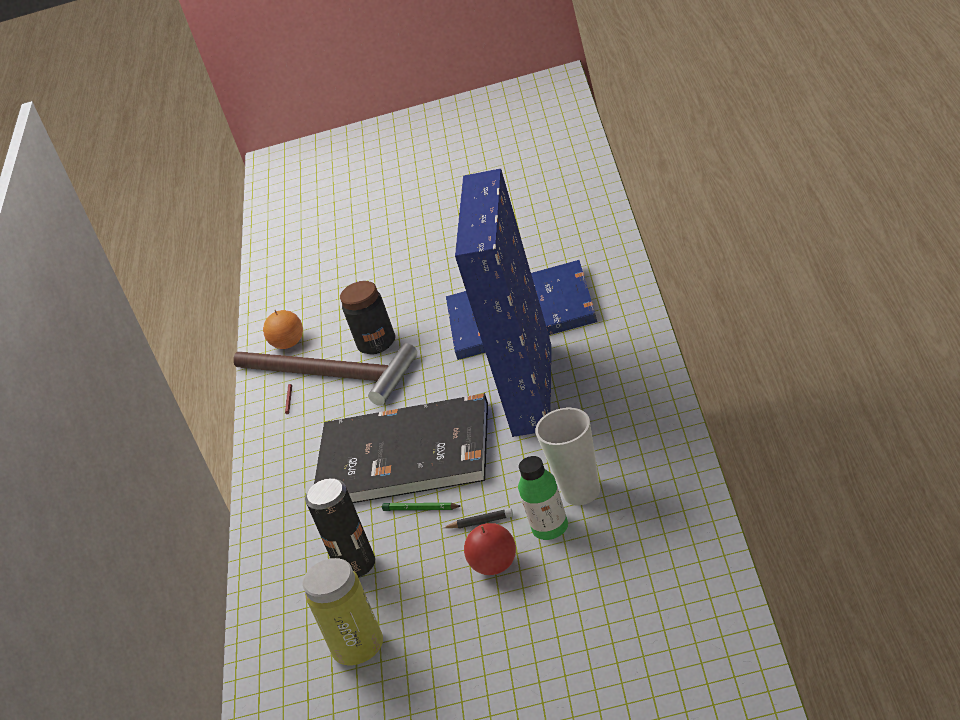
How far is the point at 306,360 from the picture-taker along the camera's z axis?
2.359 meters

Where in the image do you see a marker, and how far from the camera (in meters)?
(481, 519), 2.013 meters

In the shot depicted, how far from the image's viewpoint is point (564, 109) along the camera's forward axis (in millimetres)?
2812

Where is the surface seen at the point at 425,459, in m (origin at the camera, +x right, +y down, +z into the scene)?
(-0.073, 0.134, 2.118)

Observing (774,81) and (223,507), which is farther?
(774,81)

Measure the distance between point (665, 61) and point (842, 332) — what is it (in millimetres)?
1500

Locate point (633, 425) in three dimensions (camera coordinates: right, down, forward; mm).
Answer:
(205, 87, 2095)

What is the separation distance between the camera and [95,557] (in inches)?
102.28

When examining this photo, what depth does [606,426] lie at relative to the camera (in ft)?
6.915

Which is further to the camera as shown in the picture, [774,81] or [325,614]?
[774,81]

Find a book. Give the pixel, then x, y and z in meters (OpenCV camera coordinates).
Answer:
(407, 448), at (-0.099, 0.121, 2.146)

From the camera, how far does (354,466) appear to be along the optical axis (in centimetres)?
214.5

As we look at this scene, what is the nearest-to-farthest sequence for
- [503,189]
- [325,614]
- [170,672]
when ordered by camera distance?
[325,614] → [503,189] → [170,672]

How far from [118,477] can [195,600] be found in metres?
0.387

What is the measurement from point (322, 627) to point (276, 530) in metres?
0.292

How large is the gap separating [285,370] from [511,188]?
1.753ft

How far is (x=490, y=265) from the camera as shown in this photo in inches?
77.33

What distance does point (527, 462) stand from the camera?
192.5 centimetres

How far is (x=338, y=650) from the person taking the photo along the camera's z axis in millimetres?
1863
